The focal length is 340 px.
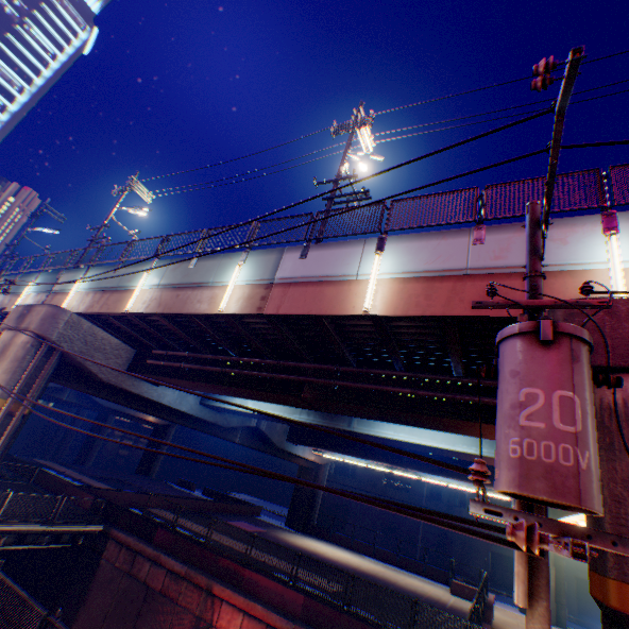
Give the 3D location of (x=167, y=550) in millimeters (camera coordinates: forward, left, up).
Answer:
(17067, 7476, -12019)

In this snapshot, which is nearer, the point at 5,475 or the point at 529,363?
the point at 529,363

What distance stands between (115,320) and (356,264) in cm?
1145

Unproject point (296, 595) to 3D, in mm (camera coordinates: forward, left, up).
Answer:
(13613, 716, -11508)

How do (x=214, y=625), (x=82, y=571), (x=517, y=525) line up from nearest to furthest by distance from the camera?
(x=517, y=525)
(x=214, y=625)
(x=82, y=571)

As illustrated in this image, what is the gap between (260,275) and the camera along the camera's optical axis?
11218 millimetres

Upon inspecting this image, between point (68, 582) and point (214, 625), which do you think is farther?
point (68, 582)

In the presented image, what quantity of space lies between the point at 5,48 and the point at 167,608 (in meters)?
65.1

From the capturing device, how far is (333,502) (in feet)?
164

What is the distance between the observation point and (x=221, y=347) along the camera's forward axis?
1486cm

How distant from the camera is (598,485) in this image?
8.89 feet

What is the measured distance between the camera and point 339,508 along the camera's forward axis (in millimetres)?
49032

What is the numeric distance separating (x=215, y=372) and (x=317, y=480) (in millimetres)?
27769

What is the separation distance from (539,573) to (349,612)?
1303cm

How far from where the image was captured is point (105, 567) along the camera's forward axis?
17911 mm

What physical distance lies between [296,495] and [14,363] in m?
30.8

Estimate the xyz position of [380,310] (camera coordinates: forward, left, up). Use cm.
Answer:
(857, -168, 9)

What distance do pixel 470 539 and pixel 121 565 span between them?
3613 cm

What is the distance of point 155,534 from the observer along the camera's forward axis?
58.4 ft

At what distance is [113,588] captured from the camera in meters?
17.2

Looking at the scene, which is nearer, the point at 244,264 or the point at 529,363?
the point at 529,363

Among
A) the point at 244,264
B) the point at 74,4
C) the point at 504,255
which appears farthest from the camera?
the point at 74,4

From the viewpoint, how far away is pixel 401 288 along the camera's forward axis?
28.4 ft
